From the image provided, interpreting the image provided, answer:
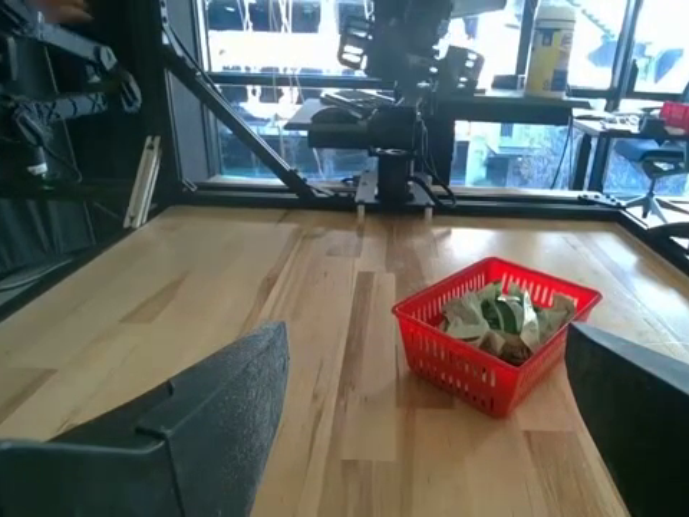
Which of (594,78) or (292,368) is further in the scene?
(594,78)

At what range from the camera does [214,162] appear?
81.4 centimetres

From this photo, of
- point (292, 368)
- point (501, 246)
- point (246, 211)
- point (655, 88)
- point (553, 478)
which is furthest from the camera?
point (655, 88)

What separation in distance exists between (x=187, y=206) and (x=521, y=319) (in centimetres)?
58.3

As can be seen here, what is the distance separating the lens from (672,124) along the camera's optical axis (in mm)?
2103

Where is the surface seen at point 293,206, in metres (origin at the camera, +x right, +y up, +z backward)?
(-0.079, 0.084, -0.756)

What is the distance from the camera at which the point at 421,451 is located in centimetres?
29.9

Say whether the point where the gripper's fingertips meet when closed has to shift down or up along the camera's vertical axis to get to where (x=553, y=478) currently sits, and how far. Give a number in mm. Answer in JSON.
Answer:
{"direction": "down", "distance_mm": 118}

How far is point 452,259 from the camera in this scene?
1.887 ft

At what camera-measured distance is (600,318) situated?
0.44 m

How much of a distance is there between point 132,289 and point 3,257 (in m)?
2.02

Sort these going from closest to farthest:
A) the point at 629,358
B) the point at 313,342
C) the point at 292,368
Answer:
the point at 629,358
the point at 292,368
the point at 313,342

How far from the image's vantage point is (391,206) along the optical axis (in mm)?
724

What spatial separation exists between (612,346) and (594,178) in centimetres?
318.2

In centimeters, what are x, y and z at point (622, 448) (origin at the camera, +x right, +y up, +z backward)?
(5.1, -3.5, -8.1)

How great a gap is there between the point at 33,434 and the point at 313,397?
7.18 inches

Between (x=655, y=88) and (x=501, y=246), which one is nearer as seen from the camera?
(x=501, y=246)

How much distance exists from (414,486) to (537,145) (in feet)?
9.40

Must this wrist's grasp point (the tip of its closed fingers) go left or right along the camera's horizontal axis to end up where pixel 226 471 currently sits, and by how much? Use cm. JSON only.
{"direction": "left", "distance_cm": 4.0}

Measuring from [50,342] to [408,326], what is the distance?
307 millimetres

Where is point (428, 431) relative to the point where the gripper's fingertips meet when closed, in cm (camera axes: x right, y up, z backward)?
(3.7, -10.0, -20.7)

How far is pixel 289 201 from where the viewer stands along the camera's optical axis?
2.473 feet

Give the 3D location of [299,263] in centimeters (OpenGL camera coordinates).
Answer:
(-5.2, -0.6, -56.6)

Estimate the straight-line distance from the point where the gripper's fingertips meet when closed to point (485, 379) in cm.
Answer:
22.3

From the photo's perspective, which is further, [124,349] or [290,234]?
[290,234]

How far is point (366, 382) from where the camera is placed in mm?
363

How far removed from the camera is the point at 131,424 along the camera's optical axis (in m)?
0.06
